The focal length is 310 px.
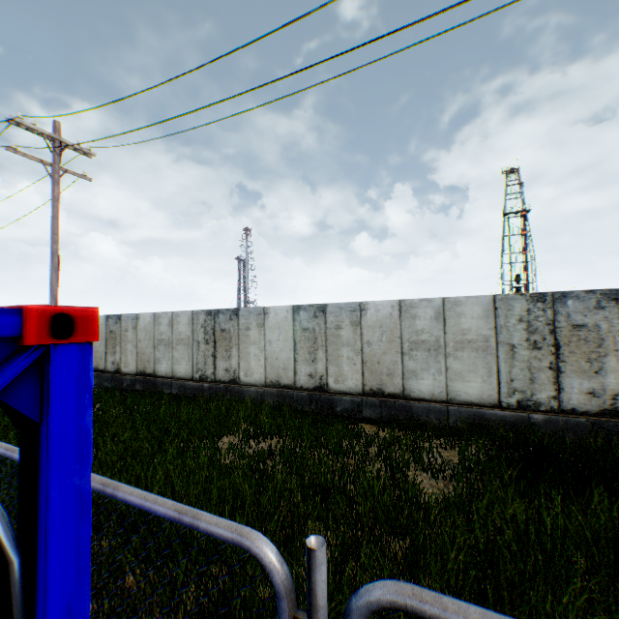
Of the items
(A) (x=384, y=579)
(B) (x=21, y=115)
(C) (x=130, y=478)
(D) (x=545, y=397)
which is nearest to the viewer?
(A) (x=384, y=579)

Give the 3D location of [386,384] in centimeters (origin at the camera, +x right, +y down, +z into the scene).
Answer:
(232, 226, 935)

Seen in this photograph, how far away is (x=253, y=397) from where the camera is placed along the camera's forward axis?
37.5ft

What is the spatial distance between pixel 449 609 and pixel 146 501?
1.23 metres

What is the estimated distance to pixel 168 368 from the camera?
13.6m

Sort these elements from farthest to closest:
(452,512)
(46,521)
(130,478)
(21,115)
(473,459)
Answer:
(21,115), (473,459), (130,478), (452,512), (46,521)

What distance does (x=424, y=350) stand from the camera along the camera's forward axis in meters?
8.90

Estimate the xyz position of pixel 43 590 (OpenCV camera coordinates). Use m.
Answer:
(-0.87, 0.92, 1.01)

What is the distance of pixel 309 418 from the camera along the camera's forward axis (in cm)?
925

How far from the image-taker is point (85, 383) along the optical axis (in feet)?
3.73

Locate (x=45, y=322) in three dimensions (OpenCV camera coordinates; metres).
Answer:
(-0.87, 0.04, 1.02)

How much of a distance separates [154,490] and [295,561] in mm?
2563

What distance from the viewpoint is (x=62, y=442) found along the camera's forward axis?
3.49 feet

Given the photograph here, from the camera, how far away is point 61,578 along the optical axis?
3.43 feet

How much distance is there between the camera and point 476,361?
8.30 m

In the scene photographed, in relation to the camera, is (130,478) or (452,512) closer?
(452,512)

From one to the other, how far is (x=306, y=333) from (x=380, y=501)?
6.29 m

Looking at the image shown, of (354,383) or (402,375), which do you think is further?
(354,383)

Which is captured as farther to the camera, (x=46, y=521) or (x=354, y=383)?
(x=354, y=383)

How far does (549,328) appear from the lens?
7605 millimetres

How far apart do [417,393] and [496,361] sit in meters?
2.24

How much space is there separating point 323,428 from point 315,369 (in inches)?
87.1

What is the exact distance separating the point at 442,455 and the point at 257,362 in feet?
22.2
